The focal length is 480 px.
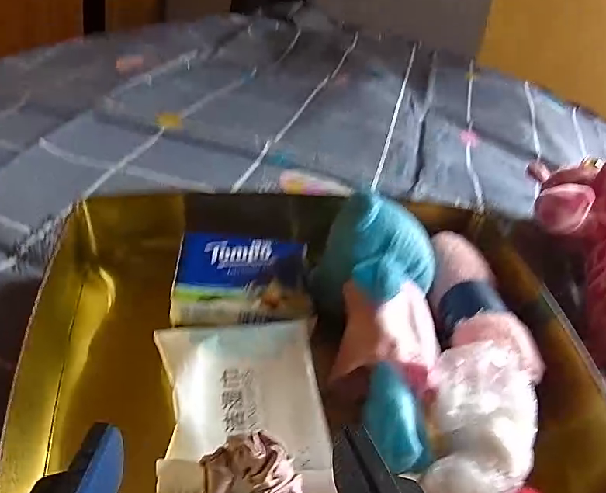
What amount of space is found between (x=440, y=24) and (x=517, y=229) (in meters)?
0.65

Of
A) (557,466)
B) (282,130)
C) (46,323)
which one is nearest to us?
(46,323)

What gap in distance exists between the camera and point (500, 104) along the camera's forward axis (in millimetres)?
678

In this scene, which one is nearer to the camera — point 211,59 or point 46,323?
point 46,323

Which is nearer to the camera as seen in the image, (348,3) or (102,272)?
(102,272)

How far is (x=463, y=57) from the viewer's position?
0.89m

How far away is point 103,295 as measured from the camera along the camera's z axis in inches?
10.63

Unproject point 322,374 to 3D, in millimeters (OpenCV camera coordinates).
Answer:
(11, 66, 241)

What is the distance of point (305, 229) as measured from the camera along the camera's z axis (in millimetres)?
305

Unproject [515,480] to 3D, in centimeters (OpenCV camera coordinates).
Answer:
(9.8, 9.8, 17.8)

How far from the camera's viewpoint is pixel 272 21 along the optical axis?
88.5 centimetres

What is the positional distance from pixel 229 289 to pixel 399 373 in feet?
0.32

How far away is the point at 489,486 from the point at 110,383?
19.1cm

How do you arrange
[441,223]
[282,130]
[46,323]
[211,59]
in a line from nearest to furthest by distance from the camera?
[46,323]
[441,223]
[282,130]
[211,59]

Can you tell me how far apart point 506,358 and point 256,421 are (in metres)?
0.13

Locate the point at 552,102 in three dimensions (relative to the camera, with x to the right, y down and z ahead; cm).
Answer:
(45.0, -26.5, 74.3)

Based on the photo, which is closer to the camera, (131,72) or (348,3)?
(131,72)

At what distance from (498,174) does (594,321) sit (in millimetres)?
255

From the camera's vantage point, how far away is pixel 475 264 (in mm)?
289

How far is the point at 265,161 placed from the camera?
427 millimetres

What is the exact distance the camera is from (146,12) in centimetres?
117.0

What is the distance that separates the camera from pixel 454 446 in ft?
0.64

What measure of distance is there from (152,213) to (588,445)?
0.29 meters
